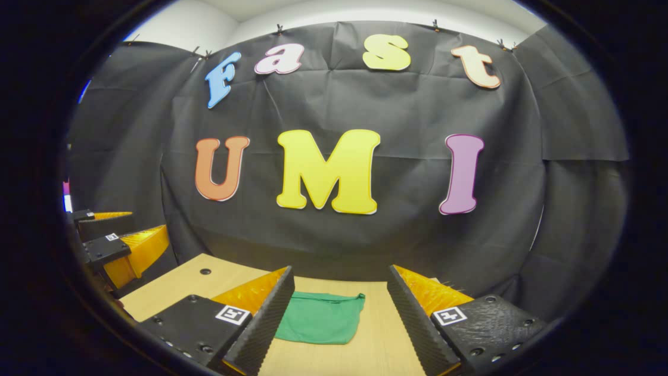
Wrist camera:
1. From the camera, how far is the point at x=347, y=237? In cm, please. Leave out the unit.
63.1
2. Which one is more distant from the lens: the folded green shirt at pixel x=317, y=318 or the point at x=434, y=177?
point at x=434, y=177
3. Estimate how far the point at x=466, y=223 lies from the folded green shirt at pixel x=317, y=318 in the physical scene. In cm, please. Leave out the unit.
63.3
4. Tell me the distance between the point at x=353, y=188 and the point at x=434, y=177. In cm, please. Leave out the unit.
27.4
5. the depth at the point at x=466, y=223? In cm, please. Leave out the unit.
57.0
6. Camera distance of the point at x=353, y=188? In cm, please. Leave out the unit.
61.8
